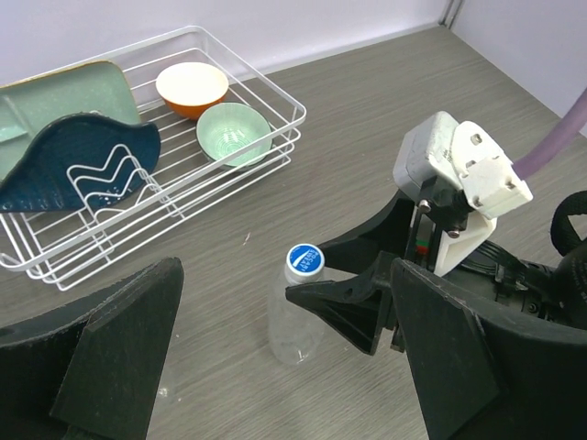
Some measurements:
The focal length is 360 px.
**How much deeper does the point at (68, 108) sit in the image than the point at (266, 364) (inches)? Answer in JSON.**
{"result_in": 3.1}

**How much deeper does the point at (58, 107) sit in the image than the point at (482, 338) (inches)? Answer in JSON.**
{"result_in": 16.6}

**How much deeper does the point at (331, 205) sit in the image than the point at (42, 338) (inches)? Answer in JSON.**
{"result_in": 19.4}

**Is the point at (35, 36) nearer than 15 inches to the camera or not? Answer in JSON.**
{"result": false}

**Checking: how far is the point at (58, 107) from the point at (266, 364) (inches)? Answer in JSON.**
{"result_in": 17.8}

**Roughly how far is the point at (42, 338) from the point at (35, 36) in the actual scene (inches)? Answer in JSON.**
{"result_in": 24.8}

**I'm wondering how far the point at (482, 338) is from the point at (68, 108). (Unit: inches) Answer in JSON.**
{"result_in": 23.4}

